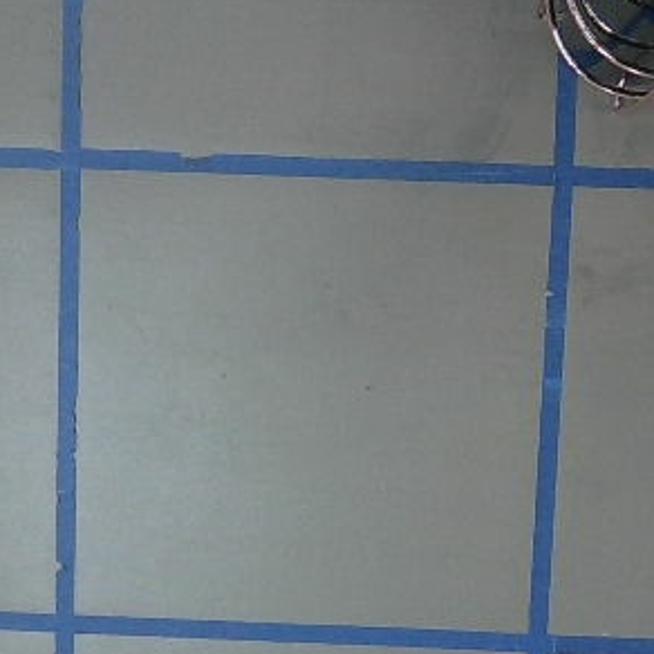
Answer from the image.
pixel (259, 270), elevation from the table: 0 mm.
